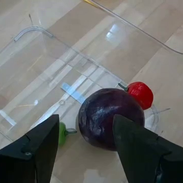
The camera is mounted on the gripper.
Q: Does the hand's line of travel pass the dark purple ball at column 104, row 122 at a distance of 5 cm or less? (Y/N)
A: Y
Q: How far ahead, along the approach direction, is the dark purple ball at column 104, row 122 from the gripper fingers, in centimetres? Roughly is fine.
A: approx. 4 cm
